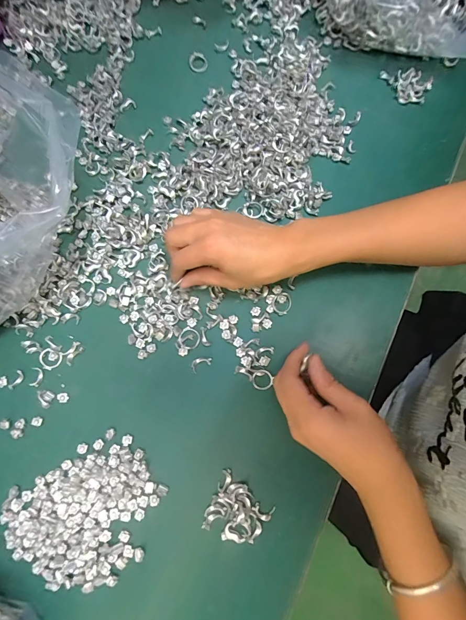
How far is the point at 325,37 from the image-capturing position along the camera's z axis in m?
0.412

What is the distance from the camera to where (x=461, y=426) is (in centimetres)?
24.0

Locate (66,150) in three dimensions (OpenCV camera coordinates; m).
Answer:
(-0.145, -0.140, 0.289)

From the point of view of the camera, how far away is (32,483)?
30.6cm

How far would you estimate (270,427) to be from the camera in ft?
1.025

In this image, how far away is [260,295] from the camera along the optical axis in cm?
34.0

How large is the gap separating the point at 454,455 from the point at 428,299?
0.326 m

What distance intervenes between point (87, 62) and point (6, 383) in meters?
0.393

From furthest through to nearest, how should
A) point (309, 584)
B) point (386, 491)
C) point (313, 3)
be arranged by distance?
point (309, 584) → point (313, 3) → point (386, 491)

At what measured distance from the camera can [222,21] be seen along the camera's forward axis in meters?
0.424

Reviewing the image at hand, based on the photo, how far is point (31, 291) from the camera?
33.2cm

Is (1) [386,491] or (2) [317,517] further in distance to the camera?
(2) [317,517]

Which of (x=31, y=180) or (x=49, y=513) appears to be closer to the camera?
(x=49, y=513)

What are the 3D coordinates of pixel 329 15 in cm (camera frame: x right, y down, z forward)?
(11.7, -35.9, 40.2)

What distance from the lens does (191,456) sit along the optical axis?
31.0cm

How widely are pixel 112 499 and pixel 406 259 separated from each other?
13.72 inches

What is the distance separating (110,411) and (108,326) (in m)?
0.084

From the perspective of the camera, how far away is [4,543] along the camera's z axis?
29.2 cm

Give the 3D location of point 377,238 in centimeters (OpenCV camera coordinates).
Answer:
(12.5, -6.2, 28.5)

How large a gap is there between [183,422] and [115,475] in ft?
0.246

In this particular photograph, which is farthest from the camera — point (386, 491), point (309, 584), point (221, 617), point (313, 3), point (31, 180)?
point (309, 584)

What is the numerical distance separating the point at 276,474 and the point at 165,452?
0.105m

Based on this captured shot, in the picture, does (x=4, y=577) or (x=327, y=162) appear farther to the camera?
(x=327, y=162)
